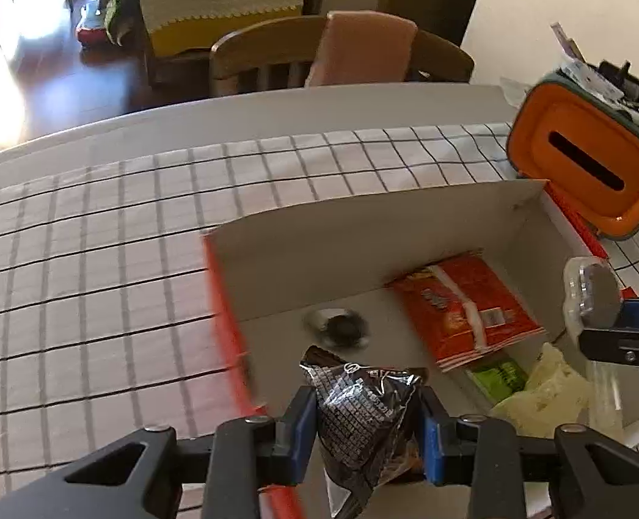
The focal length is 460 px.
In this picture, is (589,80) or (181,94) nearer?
(589,80)

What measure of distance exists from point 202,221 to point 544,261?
1.011 feet

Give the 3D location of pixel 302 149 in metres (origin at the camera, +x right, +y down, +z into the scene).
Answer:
(-0.020, -0.122, 0.495)

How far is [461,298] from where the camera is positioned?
0.33 metres

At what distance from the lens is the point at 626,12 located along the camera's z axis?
655 millimetres

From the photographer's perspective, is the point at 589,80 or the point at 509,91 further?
the point at 509,91

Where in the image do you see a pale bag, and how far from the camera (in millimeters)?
[547, 392], 267 millimeters

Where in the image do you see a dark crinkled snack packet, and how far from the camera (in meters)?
(367, 419), 0.130 meters

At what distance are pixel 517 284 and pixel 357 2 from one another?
201.2 centimetres

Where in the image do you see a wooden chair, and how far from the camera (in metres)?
(283, 40), 0.682 metres

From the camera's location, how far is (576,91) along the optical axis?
0.39 meters

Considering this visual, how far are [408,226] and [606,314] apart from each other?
0.523ft

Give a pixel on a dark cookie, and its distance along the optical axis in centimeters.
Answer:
[590,288], 22.2 centimeters

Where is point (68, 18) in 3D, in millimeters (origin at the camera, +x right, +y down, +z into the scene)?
(-1810, -1714, 2539)

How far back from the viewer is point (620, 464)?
69 millimetres

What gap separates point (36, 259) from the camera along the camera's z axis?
0.37 metres

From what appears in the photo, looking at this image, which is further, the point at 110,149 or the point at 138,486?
the point at 110,149

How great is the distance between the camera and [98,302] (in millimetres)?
348

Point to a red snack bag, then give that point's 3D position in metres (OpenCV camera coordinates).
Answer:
(462, 309), at (0.105, 0.037, 0.325)

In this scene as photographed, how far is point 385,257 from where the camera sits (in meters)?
0.35

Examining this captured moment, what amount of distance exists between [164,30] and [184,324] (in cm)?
171.7

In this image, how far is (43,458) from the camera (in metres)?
0.26

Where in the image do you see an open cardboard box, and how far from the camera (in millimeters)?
(370, 224), 319 millimeters
